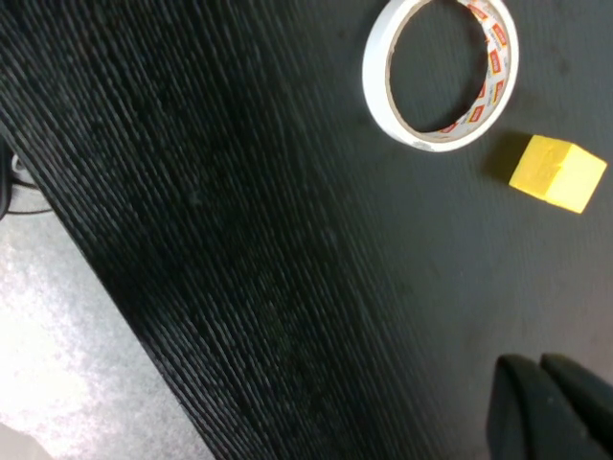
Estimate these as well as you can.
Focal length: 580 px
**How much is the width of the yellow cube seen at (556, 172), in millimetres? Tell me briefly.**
The estimated width of the yellow cube seen at (556, 172) is 53 mm.

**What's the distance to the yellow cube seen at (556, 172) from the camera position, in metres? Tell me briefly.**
The camera is separated from the yellow cube seen at (556, 172) by 0.39 m.

